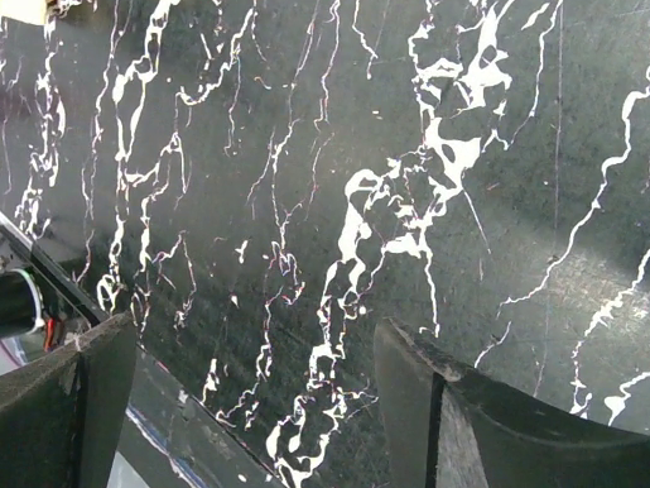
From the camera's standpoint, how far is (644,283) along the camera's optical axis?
21.9 centimetres

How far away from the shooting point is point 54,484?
89 mm

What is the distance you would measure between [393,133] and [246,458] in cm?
24.7

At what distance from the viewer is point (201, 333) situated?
1.256ft

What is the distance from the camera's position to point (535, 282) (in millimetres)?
243

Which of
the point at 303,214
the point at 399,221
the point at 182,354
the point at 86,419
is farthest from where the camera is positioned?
the point at 182,354

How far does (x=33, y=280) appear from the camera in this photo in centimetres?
49.9

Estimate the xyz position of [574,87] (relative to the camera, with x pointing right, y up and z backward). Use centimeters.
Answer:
(9.7, 6.0, -22.2)

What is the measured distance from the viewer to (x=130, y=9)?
1.214ft

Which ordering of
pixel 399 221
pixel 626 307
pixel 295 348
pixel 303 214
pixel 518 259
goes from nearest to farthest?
pixel 626 307
pixel 518 259
pixel 399 221
pixel 303 214
pixel 295 348

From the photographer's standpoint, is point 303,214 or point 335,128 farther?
point 303,214

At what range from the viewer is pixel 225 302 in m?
0.36

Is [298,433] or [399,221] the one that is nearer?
[399,221]

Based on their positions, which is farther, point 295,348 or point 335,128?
point 295,348

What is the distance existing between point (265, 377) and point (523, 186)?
0.655ft

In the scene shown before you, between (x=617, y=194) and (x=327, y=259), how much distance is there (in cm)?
14.4

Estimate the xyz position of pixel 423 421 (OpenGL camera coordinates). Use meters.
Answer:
(0.018, -0.032, -0.101)

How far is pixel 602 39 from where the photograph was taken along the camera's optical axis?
0.21m

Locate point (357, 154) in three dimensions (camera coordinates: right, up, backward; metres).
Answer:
(0.016, 0.045, -0.284)

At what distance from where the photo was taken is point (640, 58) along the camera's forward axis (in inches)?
8.22

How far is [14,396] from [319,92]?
237 millimetres

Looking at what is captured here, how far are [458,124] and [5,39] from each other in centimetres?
43.9

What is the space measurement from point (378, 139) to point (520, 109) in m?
0.07
